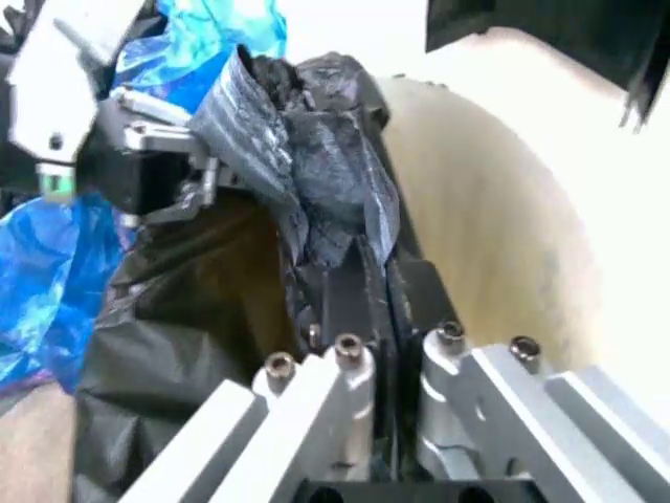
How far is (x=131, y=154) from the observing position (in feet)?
0.574

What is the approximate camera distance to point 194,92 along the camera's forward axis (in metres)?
0.553

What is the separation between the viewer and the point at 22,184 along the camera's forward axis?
166 millimetres

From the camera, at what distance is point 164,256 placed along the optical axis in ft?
0.643

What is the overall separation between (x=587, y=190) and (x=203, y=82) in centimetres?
54.4

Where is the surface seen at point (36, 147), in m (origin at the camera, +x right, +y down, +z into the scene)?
(-0.139, -0.038, 0.158)

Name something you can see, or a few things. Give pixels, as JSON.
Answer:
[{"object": "bag", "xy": [209, 315]}]

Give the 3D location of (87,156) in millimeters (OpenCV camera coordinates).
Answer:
(-128, -38, 177)

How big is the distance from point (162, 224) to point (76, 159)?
1.84 inches

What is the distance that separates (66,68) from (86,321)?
1.677 ft

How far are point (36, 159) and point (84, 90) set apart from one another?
1.32 inches

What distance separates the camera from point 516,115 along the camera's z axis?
0.387 meters

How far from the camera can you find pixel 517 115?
38.6 cm

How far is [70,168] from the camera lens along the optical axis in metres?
0.167

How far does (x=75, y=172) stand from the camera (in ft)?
0.566
